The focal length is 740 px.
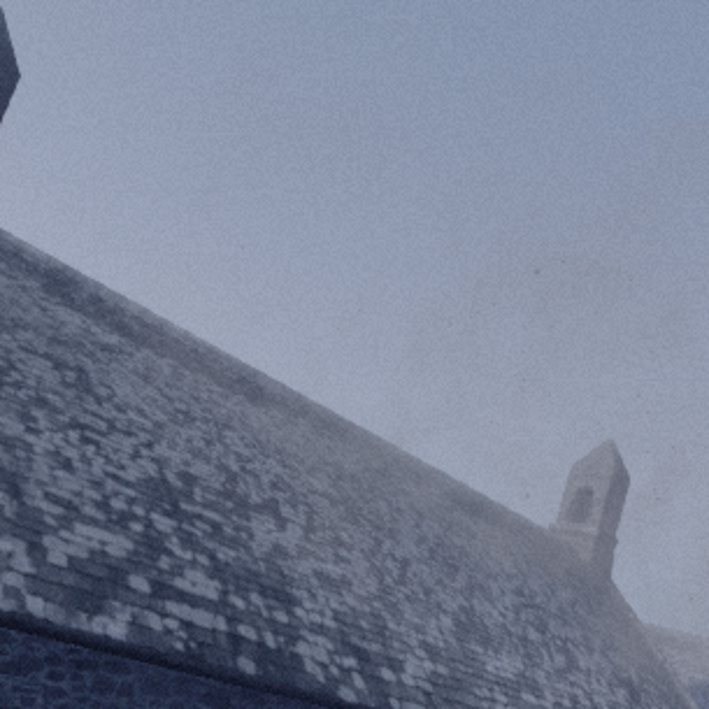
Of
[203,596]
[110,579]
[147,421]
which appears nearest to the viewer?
[110,579]

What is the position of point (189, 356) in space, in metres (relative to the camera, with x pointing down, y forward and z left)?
(0.15, 16.67, 3.76)

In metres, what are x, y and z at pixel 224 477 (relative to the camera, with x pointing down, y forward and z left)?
(2.36, 13.58, 2.47)

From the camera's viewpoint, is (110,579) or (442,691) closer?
(110,579)

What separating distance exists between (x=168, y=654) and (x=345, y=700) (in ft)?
10.8

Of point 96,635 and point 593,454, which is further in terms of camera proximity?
point 593,454

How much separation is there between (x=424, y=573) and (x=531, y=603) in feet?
15.6

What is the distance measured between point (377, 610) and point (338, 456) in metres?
5.07

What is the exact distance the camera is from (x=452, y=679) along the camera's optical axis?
13.7 metres

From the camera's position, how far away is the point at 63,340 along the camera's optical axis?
13.6 m

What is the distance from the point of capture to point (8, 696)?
7886 mm

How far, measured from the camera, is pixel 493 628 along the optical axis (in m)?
16.7

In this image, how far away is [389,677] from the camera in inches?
484

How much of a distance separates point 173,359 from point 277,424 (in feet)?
9.38

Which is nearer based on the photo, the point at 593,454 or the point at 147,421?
the point at 147,421

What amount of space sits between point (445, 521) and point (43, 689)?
1299cm

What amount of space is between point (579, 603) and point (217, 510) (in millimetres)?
14073

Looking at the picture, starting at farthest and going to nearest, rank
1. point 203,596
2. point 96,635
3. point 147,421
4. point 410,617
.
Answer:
point 410,617 → point 147,421 → point 203,596 → point 96,635

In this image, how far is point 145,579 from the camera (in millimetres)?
9868

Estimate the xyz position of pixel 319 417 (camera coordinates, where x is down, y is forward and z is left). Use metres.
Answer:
(1.73, 19.10, 0.95)

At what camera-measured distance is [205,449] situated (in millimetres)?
13930

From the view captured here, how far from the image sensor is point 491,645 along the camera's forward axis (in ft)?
52.4

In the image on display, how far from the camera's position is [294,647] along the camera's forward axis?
36.3 feet
